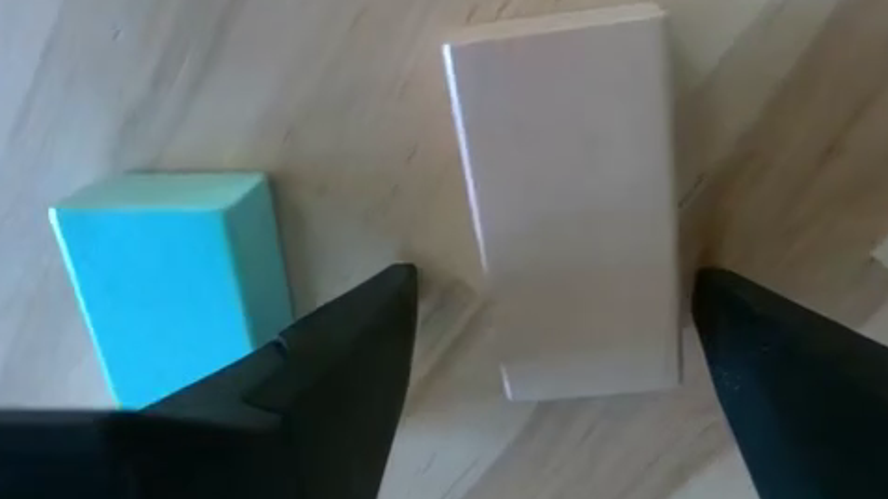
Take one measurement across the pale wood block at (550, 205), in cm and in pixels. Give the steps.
Real size: about 3.0 cm
Opposite edges: (474, 212), (672, 195)
Size in the image = sqrt((672 - 474)^2 + (212 - 195)^2) = 199 px
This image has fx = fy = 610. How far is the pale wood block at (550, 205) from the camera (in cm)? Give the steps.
Depth = focal length * real size / size in the image = 610 * 3.0 / 199 = 9.2 cm
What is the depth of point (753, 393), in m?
0.09
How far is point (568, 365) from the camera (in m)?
0.10
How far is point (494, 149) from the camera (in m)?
0.09
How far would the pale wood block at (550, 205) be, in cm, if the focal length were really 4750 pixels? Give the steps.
Depth = focal length * real size / size in the image = 4750 * 3.0 / 199 = 71.6 cm
